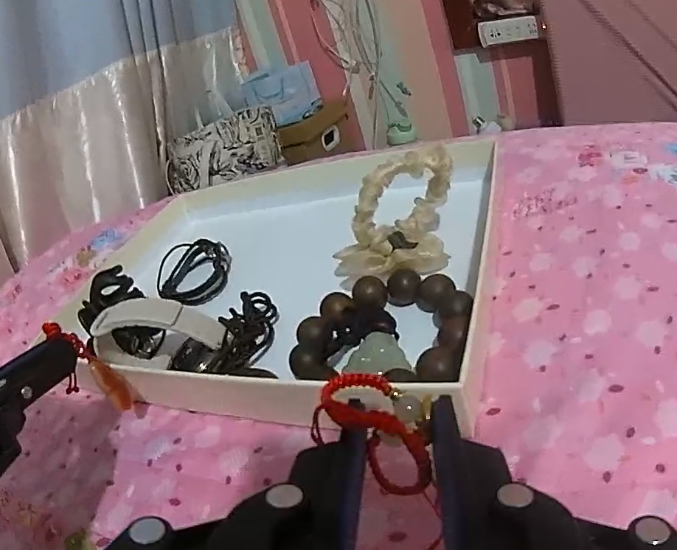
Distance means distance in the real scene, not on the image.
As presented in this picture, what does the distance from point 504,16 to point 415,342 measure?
39.80 inches

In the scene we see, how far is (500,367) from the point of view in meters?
0.185

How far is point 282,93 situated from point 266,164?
0.325 m

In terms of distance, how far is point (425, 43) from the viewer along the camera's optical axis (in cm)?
101.3

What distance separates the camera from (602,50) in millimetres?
775

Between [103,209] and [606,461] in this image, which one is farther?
[103,209]

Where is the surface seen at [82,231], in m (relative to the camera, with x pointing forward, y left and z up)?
(0.643, 0.411, 0.071)

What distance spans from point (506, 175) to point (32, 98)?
28.37 inches

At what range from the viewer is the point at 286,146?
975 mm

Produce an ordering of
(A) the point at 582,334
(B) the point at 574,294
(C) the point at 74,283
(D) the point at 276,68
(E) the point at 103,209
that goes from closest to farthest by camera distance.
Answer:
(A) the point at 582,334 < (B) the point at 574,294 < (C) the point at 74,283 < (E) the point at 103,209 < (D) the point at 276,68

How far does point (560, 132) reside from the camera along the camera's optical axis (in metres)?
0.376

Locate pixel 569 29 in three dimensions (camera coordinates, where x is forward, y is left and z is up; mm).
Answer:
(783, -479, 542)

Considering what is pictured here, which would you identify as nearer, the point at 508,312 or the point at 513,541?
the point at 513,541

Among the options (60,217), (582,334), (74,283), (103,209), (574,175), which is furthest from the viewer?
(103,209)

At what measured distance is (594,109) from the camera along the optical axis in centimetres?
84.2

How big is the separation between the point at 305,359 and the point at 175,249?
0.271 meters

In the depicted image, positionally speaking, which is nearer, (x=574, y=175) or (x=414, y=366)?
(x=414, y=366)

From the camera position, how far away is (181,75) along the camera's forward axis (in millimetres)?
954

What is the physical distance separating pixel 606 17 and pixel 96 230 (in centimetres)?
106.0

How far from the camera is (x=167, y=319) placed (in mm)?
231

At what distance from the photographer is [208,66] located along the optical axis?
44.42 inches

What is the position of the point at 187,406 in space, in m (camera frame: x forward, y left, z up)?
(0.220, 0.080, -0.067)

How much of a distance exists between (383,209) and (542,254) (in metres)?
0.144
